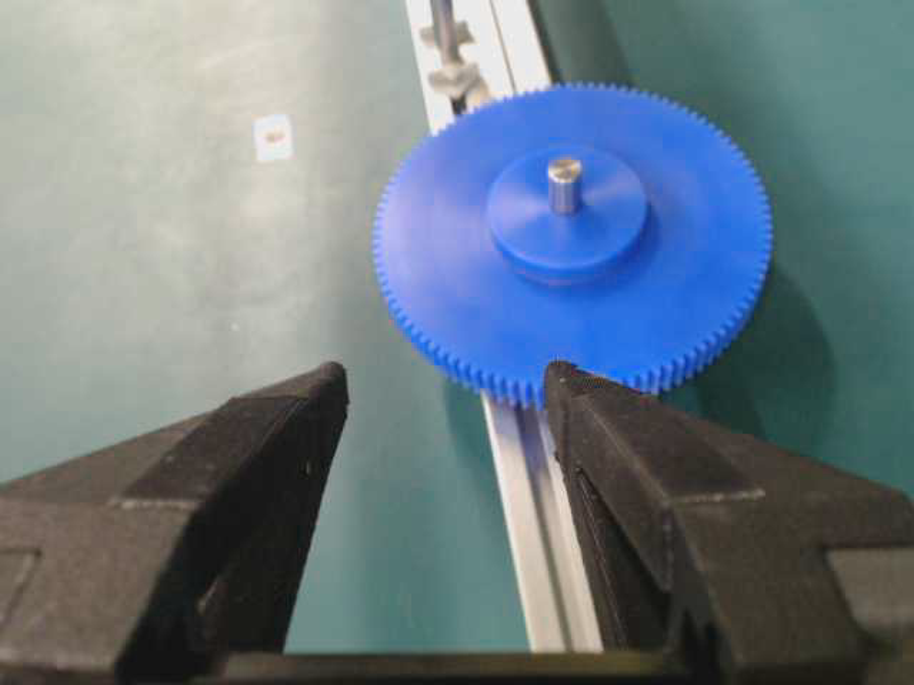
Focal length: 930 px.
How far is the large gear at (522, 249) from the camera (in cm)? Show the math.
Physical size ≈ 14.5 cm
Edges: (376, 267), (769, 219)
Size in pixels = √((769 − 376)² + (267 − 219)²) = 396 px
Depth = focal length × physical size ÷ size in pixels = 930 × 14.5 ÷ 396 = 34.1 cm
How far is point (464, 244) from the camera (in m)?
0.350
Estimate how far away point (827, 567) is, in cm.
8.0
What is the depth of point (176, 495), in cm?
9.0
